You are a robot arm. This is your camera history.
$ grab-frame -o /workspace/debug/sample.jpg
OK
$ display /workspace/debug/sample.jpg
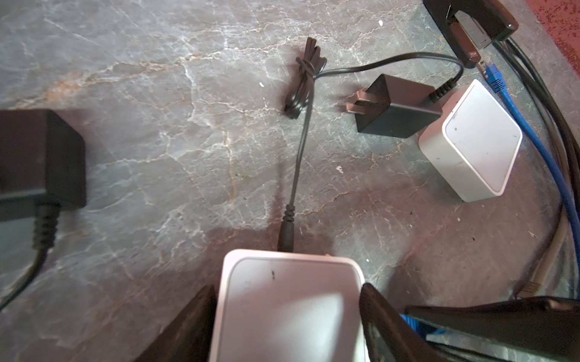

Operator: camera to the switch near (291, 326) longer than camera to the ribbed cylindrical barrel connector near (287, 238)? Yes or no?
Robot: No.
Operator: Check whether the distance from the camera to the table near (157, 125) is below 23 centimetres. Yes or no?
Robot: Yes.
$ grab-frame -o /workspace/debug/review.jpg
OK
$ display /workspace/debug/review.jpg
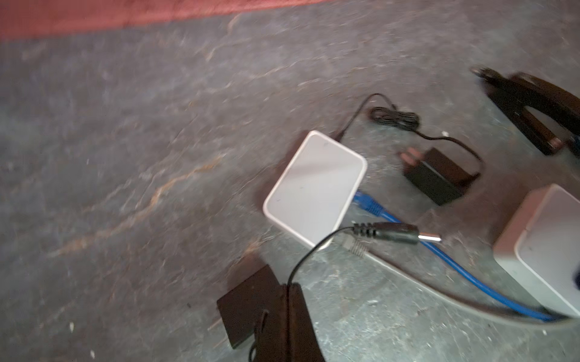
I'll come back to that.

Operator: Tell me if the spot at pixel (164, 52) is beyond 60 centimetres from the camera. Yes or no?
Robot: No.
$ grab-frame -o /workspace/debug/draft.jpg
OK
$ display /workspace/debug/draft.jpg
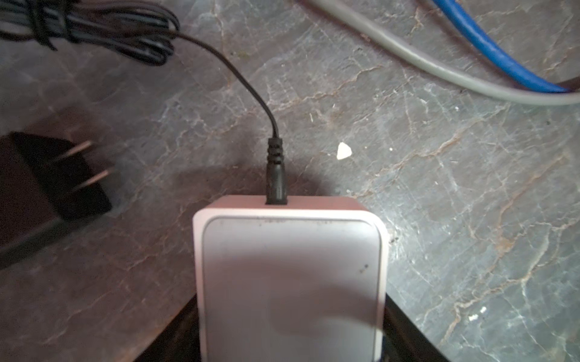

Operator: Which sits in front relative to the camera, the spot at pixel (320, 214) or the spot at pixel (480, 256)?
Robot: The spot at pixel (320, 214).
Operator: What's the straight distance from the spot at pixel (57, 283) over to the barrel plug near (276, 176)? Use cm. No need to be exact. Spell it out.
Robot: Twelve centimetres.
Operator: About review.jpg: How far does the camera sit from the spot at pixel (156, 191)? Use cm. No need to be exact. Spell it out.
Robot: Twenty-two centimetres.
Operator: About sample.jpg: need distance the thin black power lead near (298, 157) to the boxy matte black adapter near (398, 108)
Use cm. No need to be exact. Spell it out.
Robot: Seven centimetres.
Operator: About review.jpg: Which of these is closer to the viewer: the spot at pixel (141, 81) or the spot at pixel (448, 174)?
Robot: The spot at pixel (448, 174).
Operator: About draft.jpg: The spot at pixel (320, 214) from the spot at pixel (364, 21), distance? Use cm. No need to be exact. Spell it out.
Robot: Nine centimetres.
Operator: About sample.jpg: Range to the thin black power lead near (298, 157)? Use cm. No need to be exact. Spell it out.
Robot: Fourteen centimetres.
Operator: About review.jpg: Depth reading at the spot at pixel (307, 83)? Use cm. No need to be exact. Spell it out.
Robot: Twenty-eight centimetres.
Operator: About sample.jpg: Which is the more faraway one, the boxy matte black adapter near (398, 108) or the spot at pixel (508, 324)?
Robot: The boxy matte black adapter near (398, 108).
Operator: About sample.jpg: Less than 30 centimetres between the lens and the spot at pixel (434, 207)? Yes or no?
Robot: Yes.
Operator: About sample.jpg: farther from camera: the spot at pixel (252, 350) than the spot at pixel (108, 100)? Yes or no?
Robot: No.
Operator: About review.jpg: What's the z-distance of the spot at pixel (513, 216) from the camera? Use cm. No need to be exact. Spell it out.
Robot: Twenty-two centimetres.
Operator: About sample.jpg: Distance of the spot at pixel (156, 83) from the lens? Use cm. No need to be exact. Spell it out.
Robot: Twelve centimetres.
